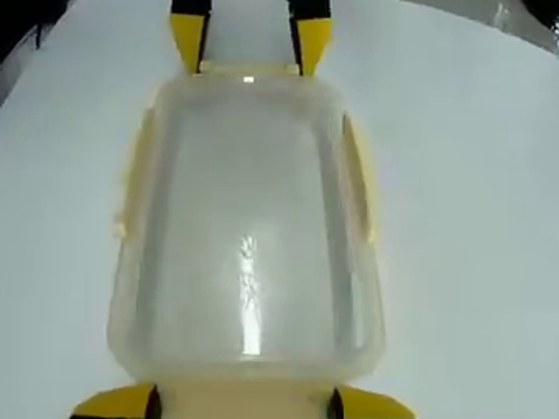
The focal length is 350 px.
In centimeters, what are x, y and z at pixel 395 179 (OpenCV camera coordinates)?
(7.7, -2.0, 22.1)

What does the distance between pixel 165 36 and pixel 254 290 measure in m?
0.25

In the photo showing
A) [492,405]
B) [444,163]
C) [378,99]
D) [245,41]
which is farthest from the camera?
[245,41]

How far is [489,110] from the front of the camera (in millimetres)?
283

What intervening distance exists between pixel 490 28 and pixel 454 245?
1.381 ft

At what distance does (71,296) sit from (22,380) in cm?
5.7

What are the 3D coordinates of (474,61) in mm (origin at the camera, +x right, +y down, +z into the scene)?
(230, -172, 330)

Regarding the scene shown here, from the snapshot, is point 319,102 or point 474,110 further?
point 474,110

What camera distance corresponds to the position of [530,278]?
195 mm

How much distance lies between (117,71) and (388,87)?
230 millimetres

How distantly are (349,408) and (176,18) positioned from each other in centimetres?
20.8

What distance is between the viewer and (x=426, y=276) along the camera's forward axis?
18.8 centimetres

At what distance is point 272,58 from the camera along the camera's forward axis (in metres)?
0.28

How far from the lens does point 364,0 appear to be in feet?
1.21

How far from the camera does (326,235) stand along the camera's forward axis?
0.612 ft

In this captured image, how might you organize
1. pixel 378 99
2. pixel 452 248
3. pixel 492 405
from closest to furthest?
pixel 492 405, pixel 452 248, pixel 378 99

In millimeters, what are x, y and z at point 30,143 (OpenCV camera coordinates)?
(-184, -52, 207)

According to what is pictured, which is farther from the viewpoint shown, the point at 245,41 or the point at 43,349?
the point at 245,41

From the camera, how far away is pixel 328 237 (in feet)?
0.61

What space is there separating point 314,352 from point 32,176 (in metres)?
0.21

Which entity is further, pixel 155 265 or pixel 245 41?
pixel 245 41

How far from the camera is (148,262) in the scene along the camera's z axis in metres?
0.17

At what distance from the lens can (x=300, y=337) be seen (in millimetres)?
160
